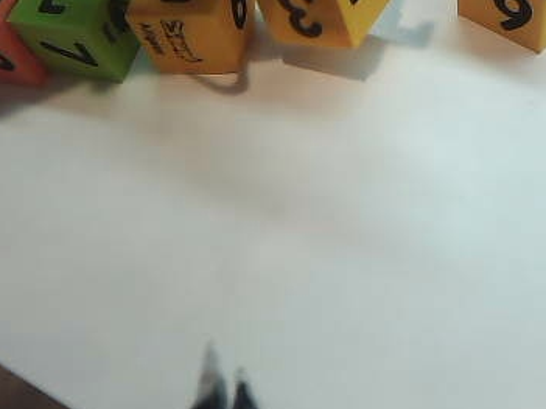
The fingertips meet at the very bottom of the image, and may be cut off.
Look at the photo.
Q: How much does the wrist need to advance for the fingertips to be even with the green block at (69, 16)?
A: Approximately 28.3 cm.
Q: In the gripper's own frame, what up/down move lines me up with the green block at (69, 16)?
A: 6.8 cm down.
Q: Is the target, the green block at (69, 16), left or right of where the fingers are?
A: Left.
